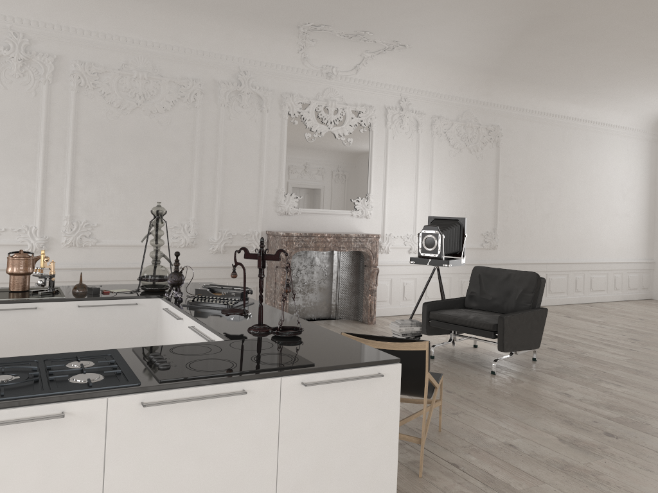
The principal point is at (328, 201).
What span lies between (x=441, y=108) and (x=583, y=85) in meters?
2.57

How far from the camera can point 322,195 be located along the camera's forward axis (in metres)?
7.96

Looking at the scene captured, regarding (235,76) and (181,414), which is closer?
(181,414)

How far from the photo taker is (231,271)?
7.27 m

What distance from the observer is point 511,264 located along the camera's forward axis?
9.74 m

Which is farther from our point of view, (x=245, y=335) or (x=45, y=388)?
(x=245, y=335)

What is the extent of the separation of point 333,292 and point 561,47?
454cm

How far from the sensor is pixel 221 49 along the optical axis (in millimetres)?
7189

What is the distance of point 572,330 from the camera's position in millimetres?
7953

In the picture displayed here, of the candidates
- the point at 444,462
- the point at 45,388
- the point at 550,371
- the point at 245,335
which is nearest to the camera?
the point at 45,388

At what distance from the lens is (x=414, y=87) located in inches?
343

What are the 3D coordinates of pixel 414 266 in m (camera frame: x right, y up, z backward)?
(1.31, -1.00, -8.72)

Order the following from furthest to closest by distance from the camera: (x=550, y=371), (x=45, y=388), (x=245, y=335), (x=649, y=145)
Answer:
(x=649, y=145) → (x=550, y=371) → (x=245, y=335) → (x=45, y=388)

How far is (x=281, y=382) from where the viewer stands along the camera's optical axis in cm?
220

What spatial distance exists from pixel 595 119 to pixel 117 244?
29.2ft

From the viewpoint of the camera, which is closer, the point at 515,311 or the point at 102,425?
the point at 102,425

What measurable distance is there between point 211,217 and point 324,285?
1.97m

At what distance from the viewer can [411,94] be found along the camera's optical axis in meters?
8.69

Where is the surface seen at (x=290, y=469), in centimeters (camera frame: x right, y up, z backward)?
(-15, -105, -221)

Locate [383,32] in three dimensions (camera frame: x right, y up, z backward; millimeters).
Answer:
(693, 2130, -7166)

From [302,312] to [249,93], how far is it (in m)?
3.08

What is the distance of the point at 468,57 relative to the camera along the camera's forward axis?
8.13 m

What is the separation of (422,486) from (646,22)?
575cm
